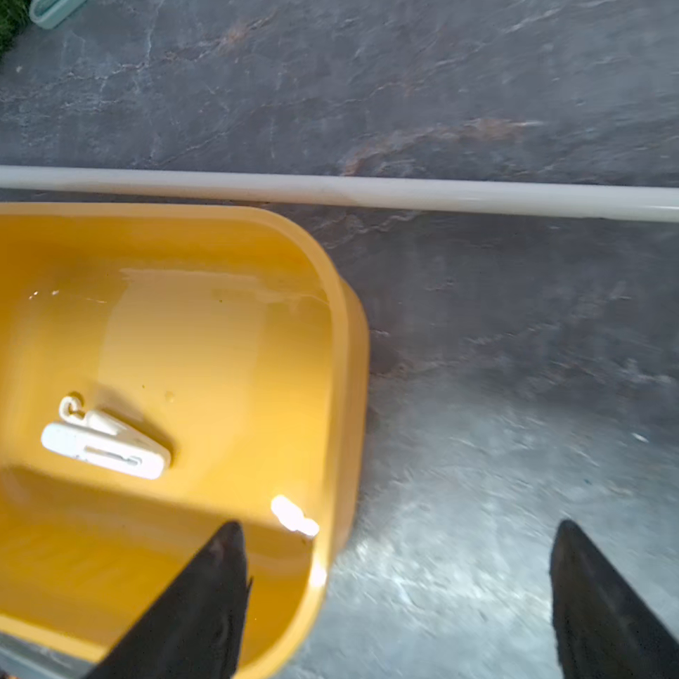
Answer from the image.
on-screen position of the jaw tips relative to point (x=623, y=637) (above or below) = Above.
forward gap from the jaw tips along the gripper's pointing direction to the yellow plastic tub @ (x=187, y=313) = 16.0 centimeters.
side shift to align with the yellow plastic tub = Left: 11.5 centimeters.
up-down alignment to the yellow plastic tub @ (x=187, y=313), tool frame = Down: 4.1 centimeters.
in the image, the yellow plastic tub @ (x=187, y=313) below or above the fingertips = Above.
